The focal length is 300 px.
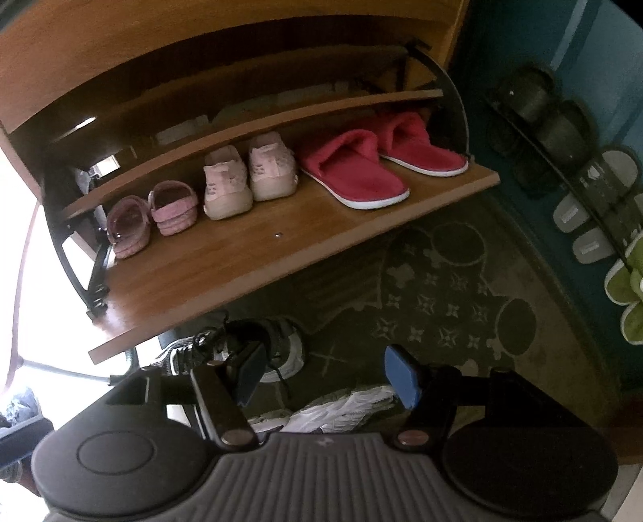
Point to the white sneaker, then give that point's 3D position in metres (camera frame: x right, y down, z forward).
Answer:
(342,410), at (0.023, 0.163, 0.349)

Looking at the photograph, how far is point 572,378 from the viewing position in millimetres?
466

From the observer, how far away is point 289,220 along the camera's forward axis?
342 mm

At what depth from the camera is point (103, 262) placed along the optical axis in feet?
1.12

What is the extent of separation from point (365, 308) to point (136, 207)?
0.41 m

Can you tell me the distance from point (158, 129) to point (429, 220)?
0.56 meters

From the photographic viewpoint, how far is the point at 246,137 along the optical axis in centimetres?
35.4

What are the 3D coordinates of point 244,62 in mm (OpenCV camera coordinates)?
(-107, -294, 322)

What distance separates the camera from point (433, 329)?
50.8 centimetres

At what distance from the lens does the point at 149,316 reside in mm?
252

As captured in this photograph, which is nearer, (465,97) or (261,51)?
(261,51)

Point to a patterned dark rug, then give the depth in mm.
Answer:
(442, 297), 538 mm

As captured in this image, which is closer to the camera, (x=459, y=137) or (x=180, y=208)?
(x=180, y=208)

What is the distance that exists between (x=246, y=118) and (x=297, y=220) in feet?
1.02

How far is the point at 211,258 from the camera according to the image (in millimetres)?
307

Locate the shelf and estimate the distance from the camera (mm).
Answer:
(225, 273), 284 mm

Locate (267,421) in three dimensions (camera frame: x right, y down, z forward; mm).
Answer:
(-73, 183, 350)

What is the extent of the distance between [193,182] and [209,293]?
0.24 m

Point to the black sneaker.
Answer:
[257,341]

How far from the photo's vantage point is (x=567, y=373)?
1.548 feet
